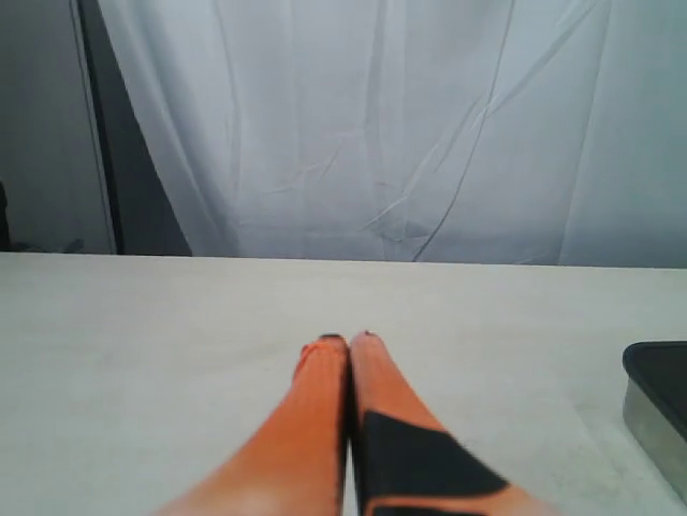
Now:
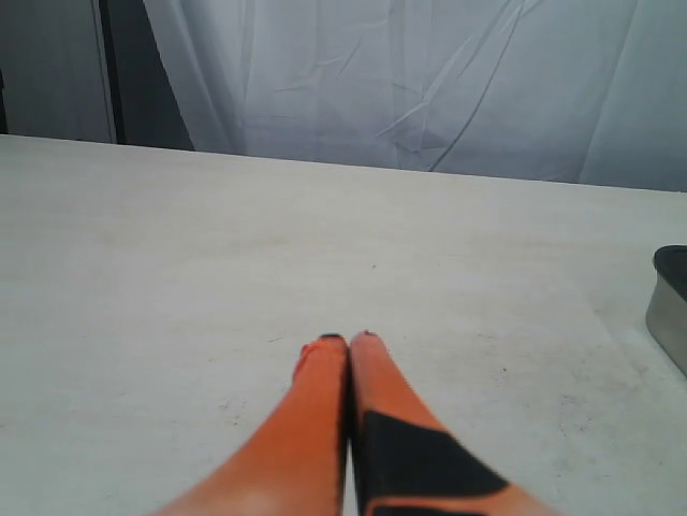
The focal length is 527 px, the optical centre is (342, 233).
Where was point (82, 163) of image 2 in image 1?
[83, 280]
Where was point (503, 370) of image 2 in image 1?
hidden
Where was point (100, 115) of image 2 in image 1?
[100, 221]
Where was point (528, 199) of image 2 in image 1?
[509, 286]
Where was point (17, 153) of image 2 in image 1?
[22, 273]
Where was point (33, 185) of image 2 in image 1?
[37, 308]
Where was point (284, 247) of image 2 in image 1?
[276, 358]
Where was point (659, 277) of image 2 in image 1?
[628, 377]
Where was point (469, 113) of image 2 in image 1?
[447, 204]
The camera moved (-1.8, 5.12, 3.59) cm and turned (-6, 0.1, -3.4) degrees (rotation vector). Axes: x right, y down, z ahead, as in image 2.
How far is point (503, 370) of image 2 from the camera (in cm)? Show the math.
In image 1: hidden, so can't triangulate
Estimated depth ≈ 39.5 cm
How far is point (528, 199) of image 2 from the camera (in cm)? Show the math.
In image 1: (509, 286)
Lens distortion: small
Corrected for the turn = (509, 286) rotated by (6, -0.1, 3.4) degrees = (505, 240)
Parallax in y = 240 − 199 = 41 px
Pixels from centre = 240 − 233 = 7 px
Depth = (focal length × move down − pixels from centre × move ahead) / parallax = (527 × 5.12 − 7 × 3.59) / 41 = (2698.24 − 25.13) / 41 = 2673.11 / 41 = 65.2 cm
